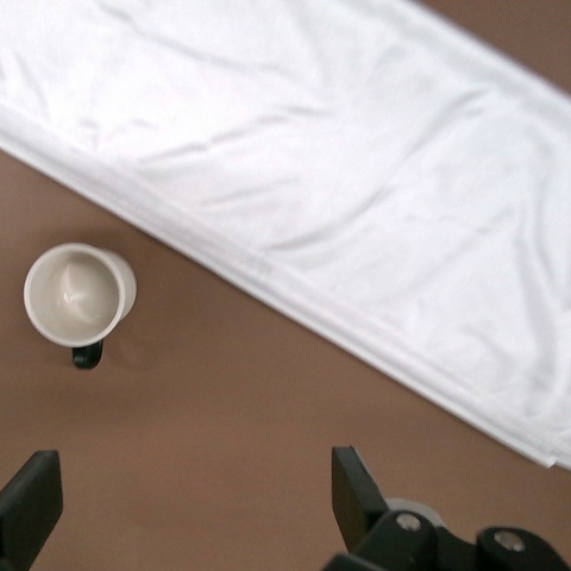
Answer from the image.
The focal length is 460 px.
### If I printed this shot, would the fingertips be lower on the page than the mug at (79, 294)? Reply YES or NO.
YES.

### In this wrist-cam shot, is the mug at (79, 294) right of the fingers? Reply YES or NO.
NO

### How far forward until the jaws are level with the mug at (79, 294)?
The mug at (79, 294) lies ahead of the gripper tips, along the gripper axis, by 14 inches.

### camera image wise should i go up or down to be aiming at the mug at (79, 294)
In image space, the end effector points at the mug at (79, 294) after moving up.

